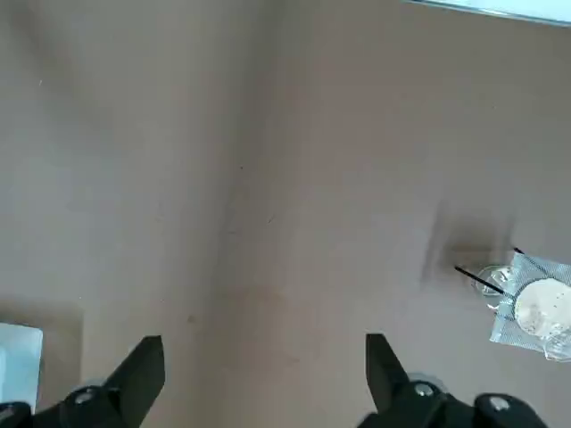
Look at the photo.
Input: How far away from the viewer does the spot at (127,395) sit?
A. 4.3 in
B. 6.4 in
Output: A
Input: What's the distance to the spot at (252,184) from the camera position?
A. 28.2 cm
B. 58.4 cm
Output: B
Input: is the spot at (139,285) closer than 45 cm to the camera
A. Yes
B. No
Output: B
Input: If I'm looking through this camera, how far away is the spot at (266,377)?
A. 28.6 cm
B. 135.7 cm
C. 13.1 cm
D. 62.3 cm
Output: D
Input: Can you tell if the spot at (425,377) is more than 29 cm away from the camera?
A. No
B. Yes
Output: B
